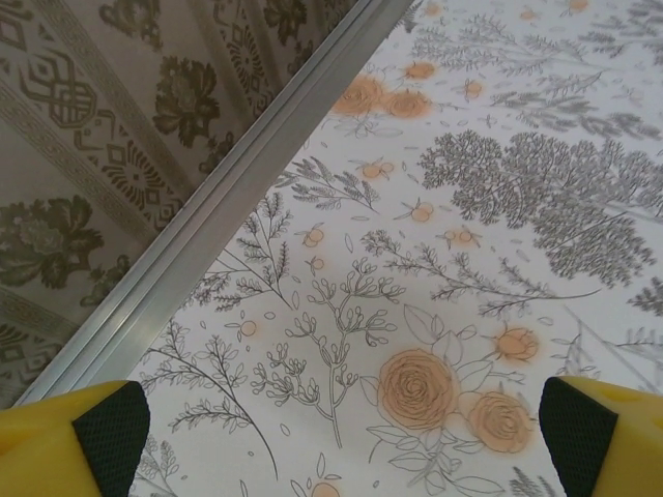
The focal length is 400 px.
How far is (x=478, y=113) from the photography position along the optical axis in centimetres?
28.9

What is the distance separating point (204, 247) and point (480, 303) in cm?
17.4

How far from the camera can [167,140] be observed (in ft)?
0.989

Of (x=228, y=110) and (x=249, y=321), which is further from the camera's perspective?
(x=228, y=110)

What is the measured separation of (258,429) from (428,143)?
21.1cm

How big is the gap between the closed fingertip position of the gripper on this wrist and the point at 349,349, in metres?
0.127

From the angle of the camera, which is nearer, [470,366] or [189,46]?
[470,366]

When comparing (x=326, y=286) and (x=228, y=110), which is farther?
(x=228, y=110)

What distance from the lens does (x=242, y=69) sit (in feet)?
1.123

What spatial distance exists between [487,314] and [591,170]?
0.121 metres

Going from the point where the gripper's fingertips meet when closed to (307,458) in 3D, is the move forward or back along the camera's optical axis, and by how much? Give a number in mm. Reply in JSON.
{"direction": "forward", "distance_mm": 101}

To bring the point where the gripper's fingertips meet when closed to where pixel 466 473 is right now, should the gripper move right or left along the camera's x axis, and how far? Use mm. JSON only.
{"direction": "right", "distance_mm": 58}

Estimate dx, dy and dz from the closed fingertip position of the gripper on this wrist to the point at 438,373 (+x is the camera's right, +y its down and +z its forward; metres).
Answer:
(0.051, 0.029, 0.112)

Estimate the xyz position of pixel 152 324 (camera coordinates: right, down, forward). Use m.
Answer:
(-0.110, 0.046, 0.243)

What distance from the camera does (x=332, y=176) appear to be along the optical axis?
11.01 inches

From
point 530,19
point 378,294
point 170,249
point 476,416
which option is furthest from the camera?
point 530,19

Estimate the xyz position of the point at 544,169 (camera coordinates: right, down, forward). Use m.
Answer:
(0.134, -0.051, 0.257)

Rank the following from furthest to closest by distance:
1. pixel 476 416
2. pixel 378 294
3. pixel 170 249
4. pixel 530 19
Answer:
pixel 530 19 > pixel 170 249 > pixel 378 294 > pixel 476 416

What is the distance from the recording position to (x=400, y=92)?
1.020 ft

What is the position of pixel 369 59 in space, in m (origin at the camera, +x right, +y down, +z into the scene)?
(0.029, -0.158, 0.335)

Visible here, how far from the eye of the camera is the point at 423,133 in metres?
0.288

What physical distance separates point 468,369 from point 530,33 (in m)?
0.279

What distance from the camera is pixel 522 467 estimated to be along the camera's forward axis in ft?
0.592

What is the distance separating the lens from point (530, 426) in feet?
0.617

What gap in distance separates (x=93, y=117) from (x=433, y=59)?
25.2 cm

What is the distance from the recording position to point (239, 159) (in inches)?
12.44

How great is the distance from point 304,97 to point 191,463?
272 mm
